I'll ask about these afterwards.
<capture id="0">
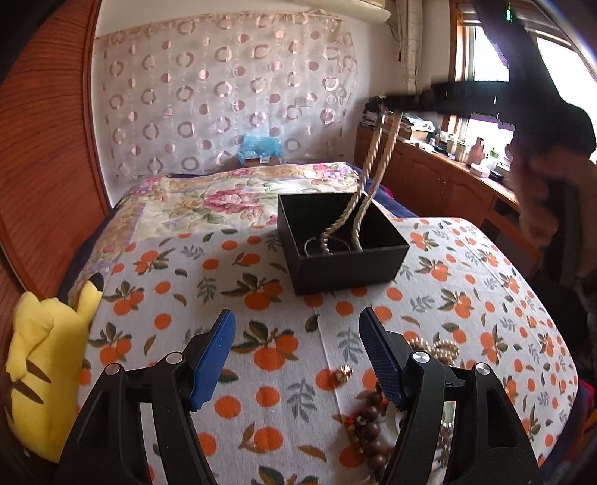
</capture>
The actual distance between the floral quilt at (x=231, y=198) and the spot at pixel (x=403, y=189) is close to 51.8 inches.
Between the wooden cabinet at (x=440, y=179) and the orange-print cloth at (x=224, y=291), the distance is 61.4 inches.
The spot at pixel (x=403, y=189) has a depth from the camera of 64.2 inches.
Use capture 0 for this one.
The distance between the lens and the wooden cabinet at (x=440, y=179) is 50.0 inches.
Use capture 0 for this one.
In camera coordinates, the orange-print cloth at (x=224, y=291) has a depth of 9.5 inches.
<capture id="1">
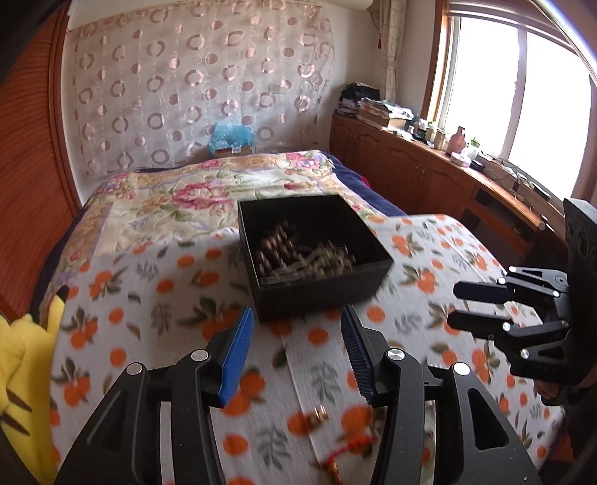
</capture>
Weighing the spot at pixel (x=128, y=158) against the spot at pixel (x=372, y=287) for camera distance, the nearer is the spot at pixel (x=372, y=287).
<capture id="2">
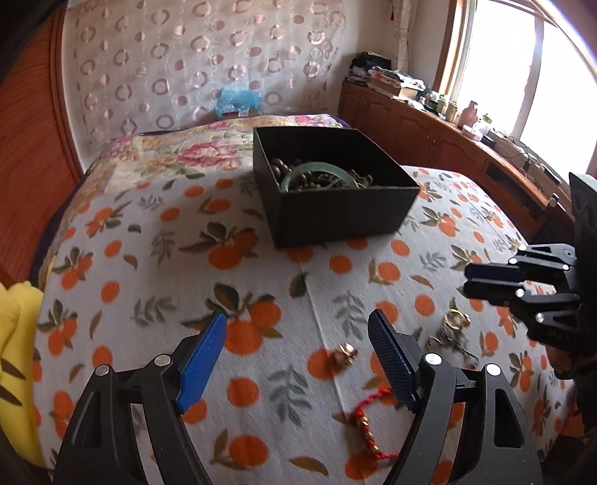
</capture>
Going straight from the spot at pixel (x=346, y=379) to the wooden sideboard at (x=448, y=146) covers 58.2 inches.
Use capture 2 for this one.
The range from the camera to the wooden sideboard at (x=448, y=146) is 41.8 inches.
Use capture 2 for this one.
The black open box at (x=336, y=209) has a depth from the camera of 6.5 inches.
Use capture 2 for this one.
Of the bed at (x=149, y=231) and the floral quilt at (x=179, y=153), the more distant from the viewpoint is the floral quilt.
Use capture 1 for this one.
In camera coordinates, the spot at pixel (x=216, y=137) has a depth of 65.3 inches.
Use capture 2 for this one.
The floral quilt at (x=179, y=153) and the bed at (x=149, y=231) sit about 35.9 inches from each other.
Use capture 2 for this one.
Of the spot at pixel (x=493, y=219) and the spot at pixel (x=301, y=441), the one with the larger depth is the spot at pixel (x=493, y=219).
